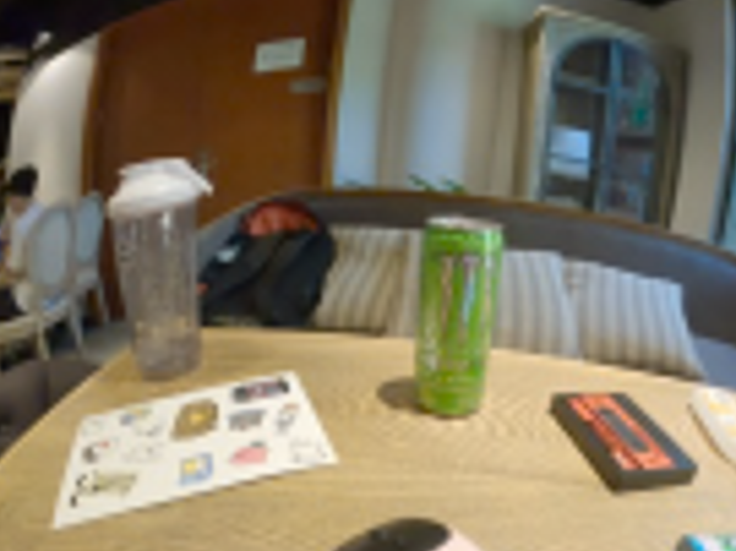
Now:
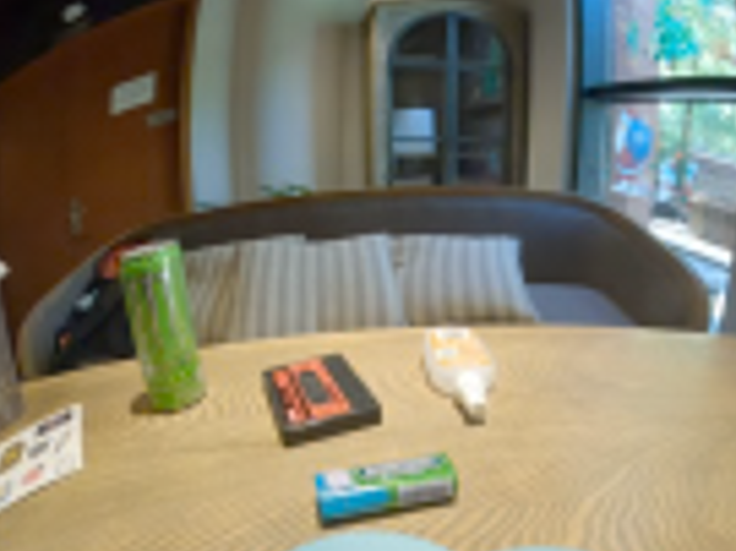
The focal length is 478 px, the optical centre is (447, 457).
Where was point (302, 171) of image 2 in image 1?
[452, 169]
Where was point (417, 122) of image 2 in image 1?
[574, 143]
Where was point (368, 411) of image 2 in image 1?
[686, 469]
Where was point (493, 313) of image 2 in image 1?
[664, 361]
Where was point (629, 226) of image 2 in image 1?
out of view
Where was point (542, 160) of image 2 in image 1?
[690, 206]
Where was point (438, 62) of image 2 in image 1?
[599, 87]
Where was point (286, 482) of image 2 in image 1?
[631, 535]
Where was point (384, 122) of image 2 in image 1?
[542, 136]
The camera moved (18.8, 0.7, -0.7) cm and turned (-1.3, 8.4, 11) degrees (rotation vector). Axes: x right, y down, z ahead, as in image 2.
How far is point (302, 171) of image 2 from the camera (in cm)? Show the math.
Match in image 1: (452, 169)
Lens distortion: too large to triangulate
Estimated depth: about 222.3 cm
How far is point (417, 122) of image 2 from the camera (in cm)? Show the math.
Match in image 1: (574, 143)
Lens distortion: too large to triangulate
Estimated depth: about 196.0 cm
